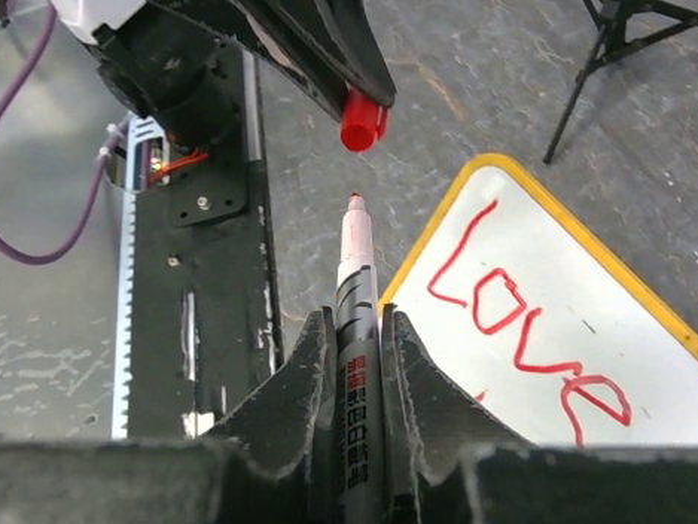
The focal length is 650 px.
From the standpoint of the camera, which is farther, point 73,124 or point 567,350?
point 73,124

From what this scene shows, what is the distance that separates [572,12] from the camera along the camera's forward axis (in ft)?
1.71

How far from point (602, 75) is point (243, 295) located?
32.5cm

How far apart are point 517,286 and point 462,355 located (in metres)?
0.05

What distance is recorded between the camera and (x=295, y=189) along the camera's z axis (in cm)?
52.4

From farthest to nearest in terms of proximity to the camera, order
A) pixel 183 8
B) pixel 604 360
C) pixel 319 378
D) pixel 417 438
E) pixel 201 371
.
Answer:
pixel 201 371, pixel 604 360, pixel 183 8, pixel 319 378, pixel 417 438

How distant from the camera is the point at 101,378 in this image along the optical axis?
493 mm

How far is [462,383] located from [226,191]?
28.8 cm

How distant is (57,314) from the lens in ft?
1.75

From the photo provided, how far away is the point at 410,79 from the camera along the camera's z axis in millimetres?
540

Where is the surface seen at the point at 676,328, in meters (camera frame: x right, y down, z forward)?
(0.123, 0.025, 0.236)

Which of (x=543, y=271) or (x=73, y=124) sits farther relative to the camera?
(x=73, y=124)

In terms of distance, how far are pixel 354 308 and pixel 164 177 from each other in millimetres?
458

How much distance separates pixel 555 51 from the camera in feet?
1.68

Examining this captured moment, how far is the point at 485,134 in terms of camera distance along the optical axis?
1.622ft

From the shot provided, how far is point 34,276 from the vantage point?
558 millimetres

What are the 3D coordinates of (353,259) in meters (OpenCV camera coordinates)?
(0.001, -0.001, 0.163)

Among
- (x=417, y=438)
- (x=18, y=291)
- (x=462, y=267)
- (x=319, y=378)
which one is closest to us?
(x=417, y=438)

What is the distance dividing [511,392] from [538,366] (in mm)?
20

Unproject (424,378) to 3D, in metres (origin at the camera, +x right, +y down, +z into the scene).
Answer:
(0.012, 0.018, 0.099)

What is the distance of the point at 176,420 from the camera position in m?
0.46

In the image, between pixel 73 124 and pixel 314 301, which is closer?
pixel 314 301

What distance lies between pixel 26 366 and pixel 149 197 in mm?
168
